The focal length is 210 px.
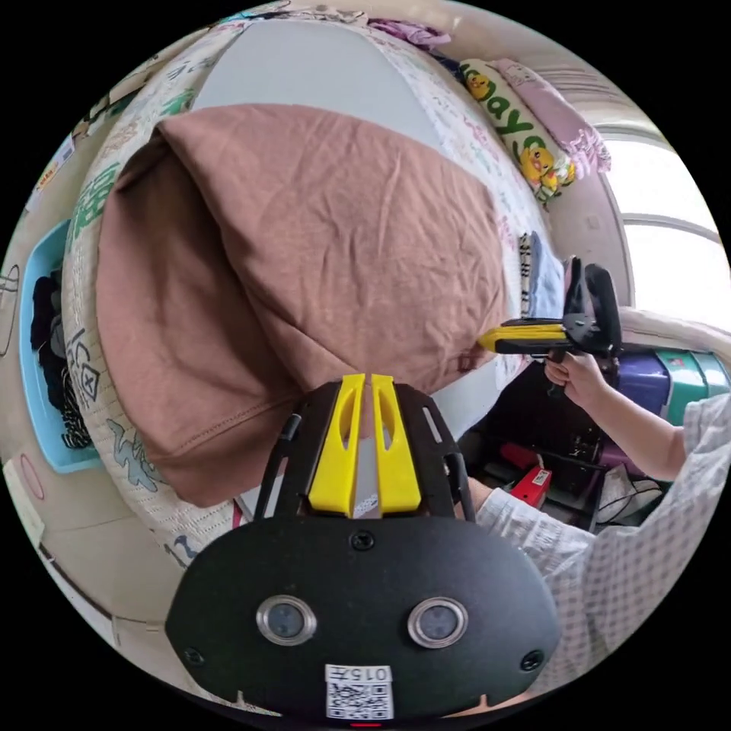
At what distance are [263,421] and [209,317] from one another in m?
0.087

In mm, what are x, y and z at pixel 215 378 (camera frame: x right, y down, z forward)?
(-108, 4, 130)

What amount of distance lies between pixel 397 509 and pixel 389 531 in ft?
0.042

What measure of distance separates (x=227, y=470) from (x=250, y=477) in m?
0.019

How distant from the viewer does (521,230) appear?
0.475 m

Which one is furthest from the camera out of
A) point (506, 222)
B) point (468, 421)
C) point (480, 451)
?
point (480, 451)

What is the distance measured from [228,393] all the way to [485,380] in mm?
367

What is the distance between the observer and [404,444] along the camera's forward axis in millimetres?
80

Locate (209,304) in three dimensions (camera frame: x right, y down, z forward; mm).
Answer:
(-112, -48, 122)

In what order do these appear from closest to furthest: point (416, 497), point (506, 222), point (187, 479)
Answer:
point (416, 497) → point (187, 479) → point (506, 222)

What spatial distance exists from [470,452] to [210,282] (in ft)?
5.092

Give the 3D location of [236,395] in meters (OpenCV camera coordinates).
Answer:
(-0.096, 0.017, 0.140)

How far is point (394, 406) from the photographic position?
9.8 cm

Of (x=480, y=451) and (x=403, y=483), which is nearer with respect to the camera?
(x=403, y=483)

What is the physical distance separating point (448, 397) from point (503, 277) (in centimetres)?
28.6

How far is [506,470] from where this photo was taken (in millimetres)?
925

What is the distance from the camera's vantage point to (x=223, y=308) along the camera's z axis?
12.8cm

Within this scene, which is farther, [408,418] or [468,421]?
[468,421]

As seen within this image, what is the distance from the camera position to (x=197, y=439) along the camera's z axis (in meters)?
0.121

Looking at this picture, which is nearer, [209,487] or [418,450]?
[418,450]

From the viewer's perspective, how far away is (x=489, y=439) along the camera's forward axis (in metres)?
1.238

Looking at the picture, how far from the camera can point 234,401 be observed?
5.47 inches

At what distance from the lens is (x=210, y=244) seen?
0.114 m
